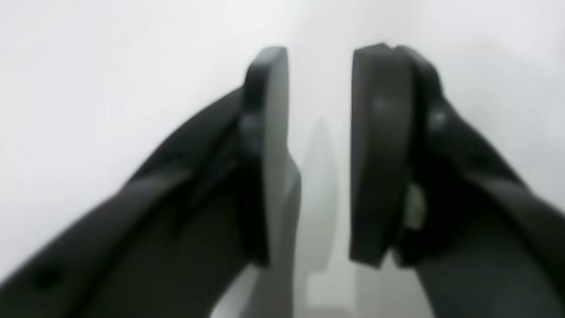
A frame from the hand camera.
### How far is the surface at (528, 93) from where the picture was taken in centimetres?
Approx. 17.2 cm.

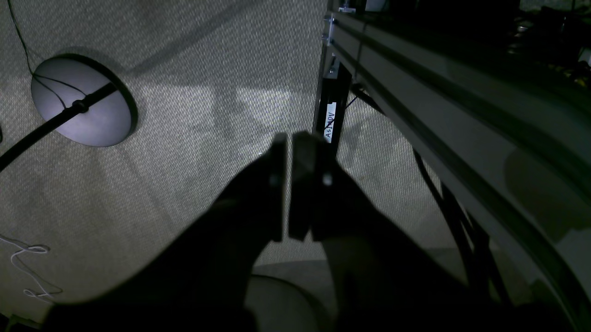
### How far is the surface at (118, 127) from where the picture was taken in centimetres?
Approx. 53.9 cm.

